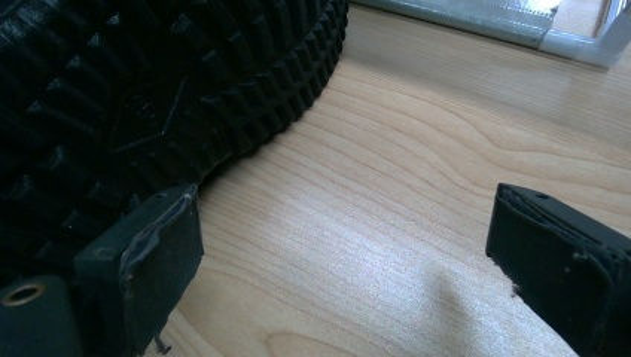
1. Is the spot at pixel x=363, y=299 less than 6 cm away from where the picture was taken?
No
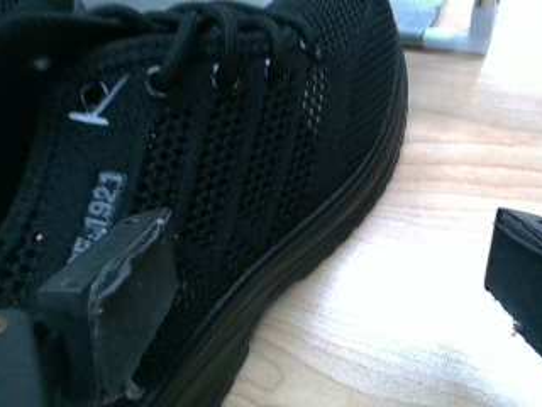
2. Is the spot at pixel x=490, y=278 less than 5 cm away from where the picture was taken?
No
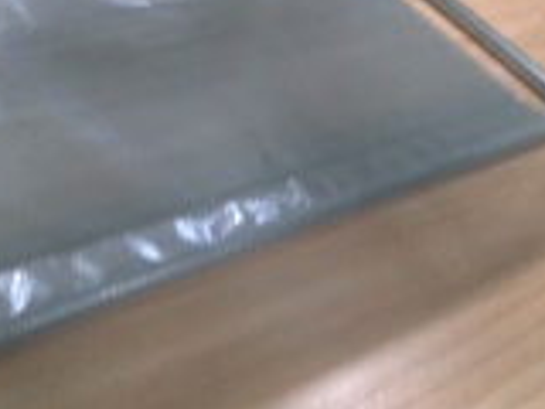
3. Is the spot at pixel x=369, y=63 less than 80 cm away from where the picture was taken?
Yes
